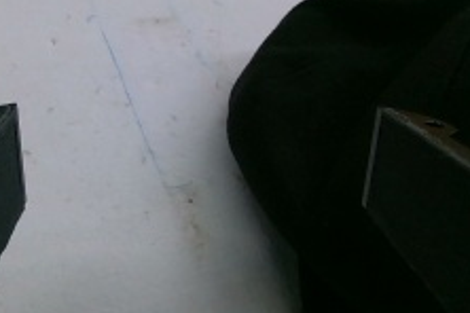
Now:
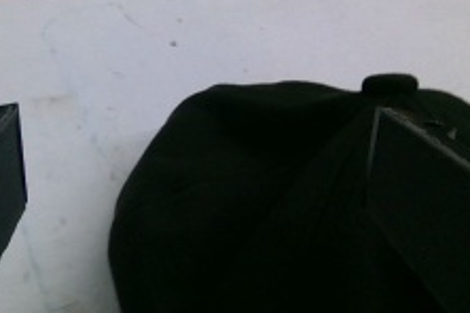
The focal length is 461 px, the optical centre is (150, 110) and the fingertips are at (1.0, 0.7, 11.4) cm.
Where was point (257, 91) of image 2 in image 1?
out of view
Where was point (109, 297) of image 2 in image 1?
[222, 181]
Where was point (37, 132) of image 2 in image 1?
[143, 46]
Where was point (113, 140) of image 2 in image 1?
[216, 56]
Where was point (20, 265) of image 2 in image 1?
[137, 149]
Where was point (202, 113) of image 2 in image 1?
[316, 13]
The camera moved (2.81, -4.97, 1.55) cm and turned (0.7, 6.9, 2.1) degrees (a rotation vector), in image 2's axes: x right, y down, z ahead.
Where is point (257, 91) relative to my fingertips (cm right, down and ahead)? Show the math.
Same point in image 1: out of view, so can't triangulate
Estimated depth: about 21.6 cm
Right of the camera = (x - centre x) * depth / focal length = (257 - 150) * 21.6 / 461 = 5.0 cm
Down from the camera = (y - centre y) * depth / focal length = (91 - 110) * 21.6 / 461 = -0.9 cm
Offset = (right, down, depth) - fingertips = (5.0, -0.9, 21.6) - (1.0, 0.7, 11.4) = (4.0, -1.6, 10.2) cm
Would closing now pinch that exact spot? no
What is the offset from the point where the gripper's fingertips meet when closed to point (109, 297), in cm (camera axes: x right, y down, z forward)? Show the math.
Same point in image 1: (222, 181)
Lens distortion: small
Without the rotation = (222, 181) rotated by (-0.7, -6.9, -2.1) degrees = (169, 184)
Shift in y = 184 - 297 = -113 px
Pixels from centre = 184 - 110 = 74 px
Depth = (focal length * move down - pixels from centre * move ahead) / shift = (461 * (-4.97) - 74 * 1.55) / (-113) = (-2291.17 - 114.7) / (-113) = -2405.87 / (-113) = 21.3 cm
Right of the camera = (x - centre x) * depth / focal length = (109 - 150) * 21.3 / 461 = -1.9 cm
Down from the camera = (y - centre y) * depth / focal length = (297 - 110) * 21.3 / 461 = 8.6 cm
Offset = (right, down, depth) - fingertips = (-1.9, 8.6, 21.3) - (1.0, 0.7, 11.4) = (-2.9, 7.9, 9.9) cm
Would closing now pinch that exact spot? no
